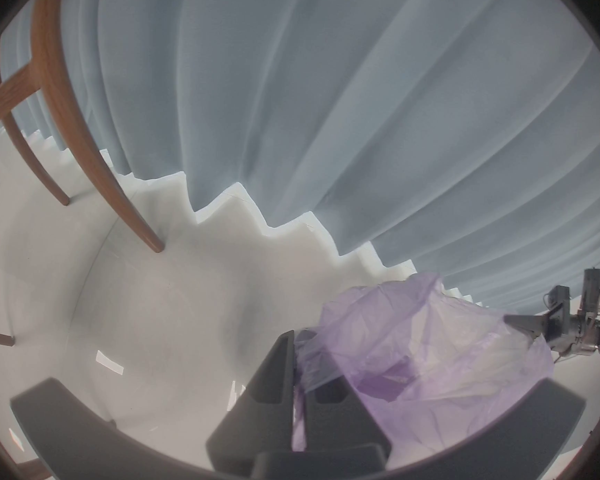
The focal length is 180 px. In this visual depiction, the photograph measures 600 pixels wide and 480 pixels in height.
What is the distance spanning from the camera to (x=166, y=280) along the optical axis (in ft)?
1.02

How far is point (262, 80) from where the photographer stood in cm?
19.8

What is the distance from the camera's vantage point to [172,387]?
0.766 ft

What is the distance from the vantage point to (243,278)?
1.250 feet

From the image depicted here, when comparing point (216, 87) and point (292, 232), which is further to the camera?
point (292, 232)

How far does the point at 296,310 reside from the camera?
0.40m

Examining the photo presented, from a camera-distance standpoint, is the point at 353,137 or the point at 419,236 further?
the point at 419,236

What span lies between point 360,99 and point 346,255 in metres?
0.42

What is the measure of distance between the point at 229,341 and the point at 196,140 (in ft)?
1.20

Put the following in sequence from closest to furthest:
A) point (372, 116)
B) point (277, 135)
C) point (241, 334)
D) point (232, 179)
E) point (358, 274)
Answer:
point (372, 116)
point (277, 135)
point (241, 334)
point (232, 179)
point (358, 274)

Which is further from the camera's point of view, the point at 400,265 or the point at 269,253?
the point at 400,265

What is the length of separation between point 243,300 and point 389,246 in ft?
1.29

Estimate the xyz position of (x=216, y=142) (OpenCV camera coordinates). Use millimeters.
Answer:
(-135, -159, 253)

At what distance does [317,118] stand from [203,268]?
350mm

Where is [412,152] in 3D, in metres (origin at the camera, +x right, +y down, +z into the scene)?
(0.176, -0.135, 0.236)

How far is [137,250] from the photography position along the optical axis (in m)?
0.30

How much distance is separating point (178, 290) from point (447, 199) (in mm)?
592

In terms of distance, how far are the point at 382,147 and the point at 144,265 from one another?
51.2 cm

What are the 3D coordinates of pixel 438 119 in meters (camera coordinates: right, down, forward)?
(0.198, -0.171, 0.188)

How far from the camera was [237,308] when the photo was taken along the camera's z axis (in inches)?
13.87

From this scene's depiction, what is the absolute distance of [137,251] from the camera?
0.30m

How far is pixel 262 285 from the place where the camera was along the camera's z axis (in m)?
0.39

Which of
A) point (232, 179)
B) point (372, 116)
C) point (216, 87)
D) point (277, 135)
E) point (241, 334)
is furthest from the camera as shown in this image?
point (232, 179)
